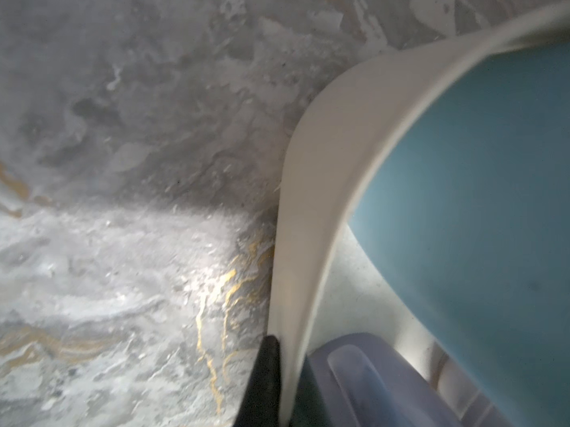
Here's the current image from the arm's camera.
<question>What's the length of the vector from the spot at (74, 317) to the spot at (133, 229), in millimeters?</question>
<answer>roughly 47 millimeters</answer>
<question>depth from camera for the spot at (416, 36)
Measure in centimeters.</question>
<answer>Looks like 11.8 centimeters.</answer>
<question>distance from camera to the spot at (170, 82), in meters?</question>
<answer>0.098 meters from the camera.</answer>
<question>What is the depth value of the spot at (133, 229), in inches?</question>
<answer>Close to 4.5 inches.</answer>
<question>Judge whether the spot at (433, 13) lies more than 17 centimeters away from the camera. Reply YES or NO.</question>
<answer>NO</answer>
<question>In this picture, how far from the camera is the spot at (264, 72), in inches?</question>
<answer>The depth is 4.2 inches.</answer>
